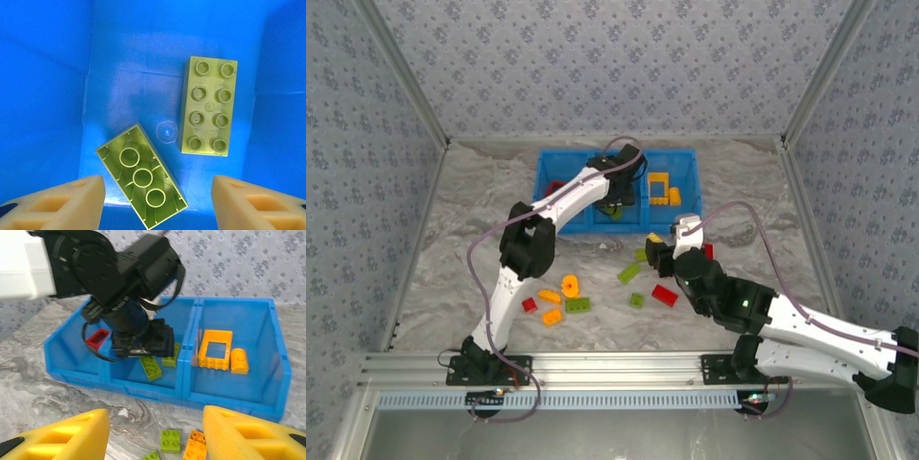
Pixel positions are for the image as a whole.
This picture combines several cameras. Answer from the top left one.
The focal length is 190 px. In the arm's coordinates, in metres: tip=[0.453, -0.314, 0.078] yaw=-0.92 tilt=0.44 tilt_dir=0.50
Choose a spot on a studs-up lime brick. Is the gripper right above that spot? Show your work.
Studs-up lime brick: at (209, 111)
Going straight down, the gripper lands at: (155, 170)
Offset right in the image ~ 0.035 m
Offset up in the image ~ 0.036 m
Image right, in the arm's axes = (cos(yaw), sin(yaw)) = (cos(-0.92), sin(-0.92)) = (0.606, -0.796)
Image up, in the arm's axes = (-sin(yaw), cos(yaw)) = (0.796, 0.606)
Move = offset right * image right + offset up * image up = 0.035 * (0.606, -0.796) + 0.036 * (0.796, 0.606) = (0.050, -0.006) m
New position = tip + move = (0.453, -0.314) + (0.050, -0.006) = (0.503, -0.320) m
Length of the move = sqrt(0.050**2 + (-0.006)**2) = 0.050 m
Lined up (within 0.02 m)? 0.050 >= 0.02, so no
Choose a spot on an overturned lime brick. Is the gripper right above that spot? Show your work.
Overturned lime brick: at (142, 177)
Going straight down, the gripper lands at: (155, 170)
Offset right in the image ~ -0.008 m
Offset up in the image ~ -0.006 m
Image right, in the arm's axes = (cos(yaw), sin(yaw)) = (cos(-0.92), sin(-0.92)) = (0.606, -0.796)
Image up, in the arm's axes = (-sin(yaw), cos(yaw)) = (0.796, 0.606)
Move = offset right * image right + offset up * image up = -0.008 * (0.606, -0.796) + (-0.006) * (0.796, 0.606) = (-0.010, 0.003) m
New position = tip + move = (0.453, -0.314) + (-0.010, 0.003) = (0.443, -0.311) m
Length of the move = sqrt((-0.010)**2 + 0.003**2) = 0.010 m
Lined up (within 0.02 m)? 0.010 < 0.02, so yes
